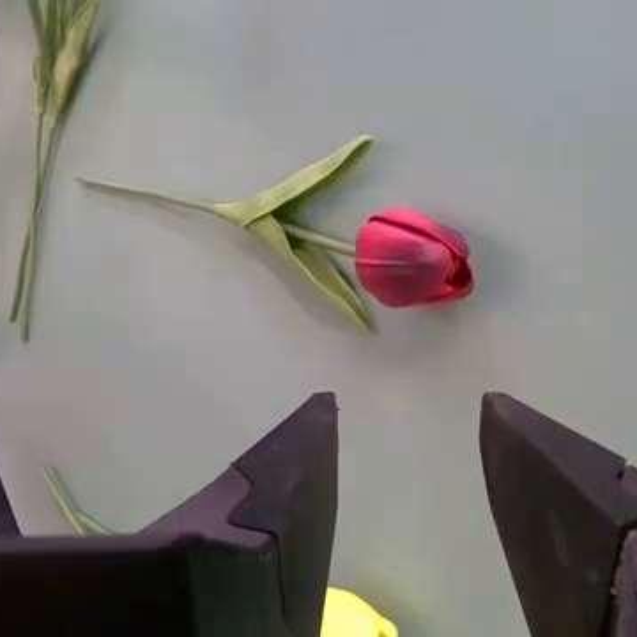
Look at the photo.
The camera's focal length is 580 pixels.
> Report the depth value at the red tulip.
About 19cm
